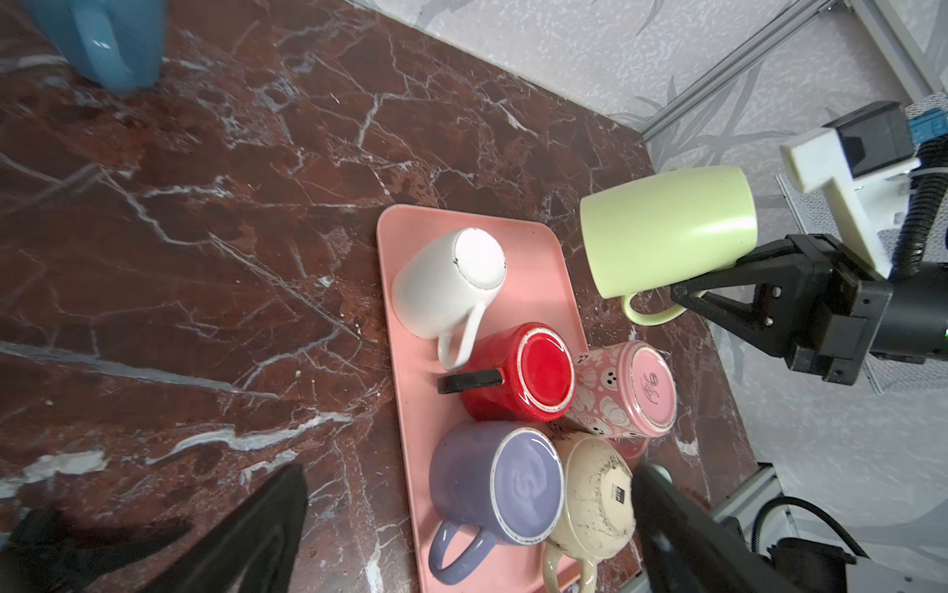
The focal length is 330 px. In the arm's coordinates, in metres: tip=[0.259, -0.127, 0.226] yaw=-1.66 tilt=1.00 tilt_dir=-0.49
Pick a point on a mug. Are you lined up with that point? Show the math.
Mug: pixel (667, 236)
Where the gripper would land, going straight down: (326, 466)
Offset right in the picture ≈ 0.165 m
Offset up in the picture ≈ 0.137 m
Picture right, in the arm's axes = (cos(yaw), sin(yaw)) = (cos(-1.66), sin(-1.66)) = (-0.089, -0.996)
Picture up, in the arm's axes = (-sin(yaw), cos(yaw)) = (0.996, -0.089)
Move = offset right × picture right + offset up × picture up = 0.165 × (-0.089, -0.996) + 0.137 × (0.996, -0.089) = (0.122, -0.177) m
New position = tip + move = (0.259, -0.127) + (0.122, -0.177) = (0.381, -0.304) m
Distance to move = √(0.122² + (-0.177)²) = 0.215 m
Lined up (within 0.02 m)? 0.215 ≥ 0.02, so no
